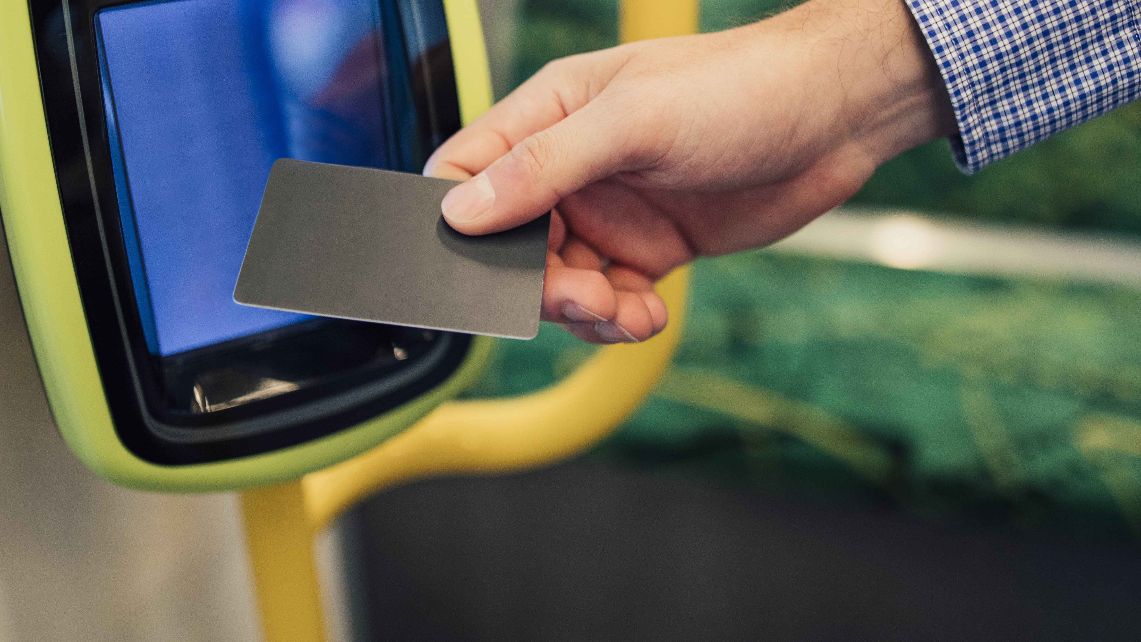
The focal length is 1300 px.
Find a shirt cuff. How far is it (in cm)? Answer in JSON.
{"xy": [1024, 11], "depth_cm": 43.6}
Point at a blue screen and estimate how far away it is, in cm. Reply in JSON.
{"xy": [229, 131], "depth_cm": 37.0}
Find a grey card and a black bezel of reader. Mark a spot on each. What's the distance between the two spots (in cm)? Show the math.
Grey card: pixel (389, 255), depth: about 35.2 cm
Black bezel of reader: pixel (79, 146), depth: about 34.1 cm
Difference across the image: about 8.5 cm
Depth difference = 35.2 - 34.1 = 1.1 cm
Straight-line distance = sqrt(difference across the image^2 + depth difference^2) = sqrt(8.5^2 + 1.1^2) = 8.6 cm
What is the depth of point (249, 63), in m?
0.368
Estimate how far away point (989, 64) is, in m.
0.442
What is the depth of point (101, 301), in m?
0.352
